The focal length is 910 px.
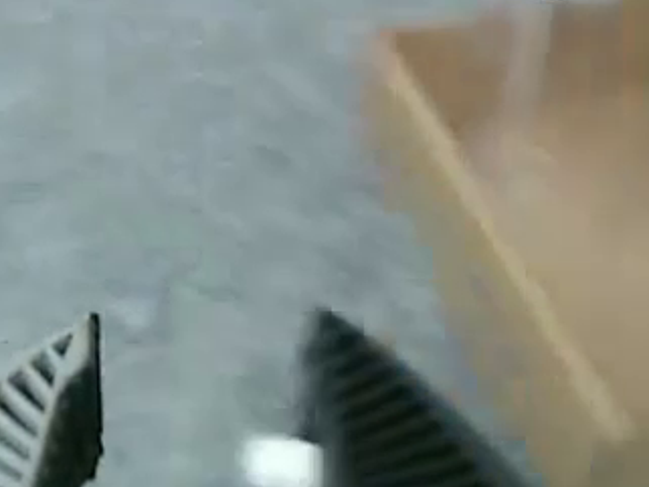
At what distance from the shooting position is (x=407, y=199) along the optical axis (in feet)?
1.014

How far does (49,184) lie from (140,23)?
0.099 meters

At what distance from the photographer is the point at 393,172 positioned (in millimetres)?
317

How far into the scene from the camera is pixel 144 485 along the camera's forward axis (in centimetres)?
23.7

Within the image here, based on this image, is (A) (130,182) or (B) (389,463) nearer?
(B) (389,463)

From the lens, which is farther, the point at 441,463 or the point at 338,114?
the point at 338,114

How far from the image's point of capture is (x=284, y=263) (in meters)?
0.288

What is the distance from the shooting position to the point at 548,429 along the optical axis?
247 mm

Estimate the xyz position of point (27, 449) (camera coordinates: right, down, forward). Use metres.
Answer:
(-0.031, 0.022, 0.095)

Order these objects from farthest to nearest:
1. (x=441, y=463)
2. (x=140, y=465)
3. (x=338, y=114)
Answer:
1. (x=338, y=114)
2. (x=140, y=465)
3. (x=441, y=463)

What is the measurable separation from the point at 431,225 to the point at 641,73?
0.120 metres

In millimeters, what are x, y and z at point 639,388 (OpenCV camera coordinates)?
(89, 41, 279)

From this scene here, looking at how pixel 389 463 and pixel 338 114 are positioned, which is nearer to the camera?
pixel 389 463

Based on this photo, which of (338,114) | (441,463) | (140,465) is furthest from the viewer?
(338,114)

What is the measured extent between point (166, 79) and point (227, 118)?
0.109 ft

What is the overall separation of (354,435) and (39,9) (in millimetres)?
325

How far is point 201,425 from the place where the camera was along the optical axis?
0.248 m

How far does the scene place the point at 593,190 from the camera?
328 millimetres

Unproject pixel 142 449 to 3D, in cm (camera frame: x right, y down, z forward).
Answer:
(-4.8, 5.5, 24.3)

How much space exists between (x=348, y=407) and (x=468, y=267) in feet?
0.584

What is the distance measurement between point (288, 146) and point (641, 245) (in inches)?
4.73

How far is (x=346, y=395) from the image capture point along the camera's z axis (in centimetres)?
10.6

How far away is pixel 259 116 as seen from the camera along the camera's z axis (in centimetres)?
33.5
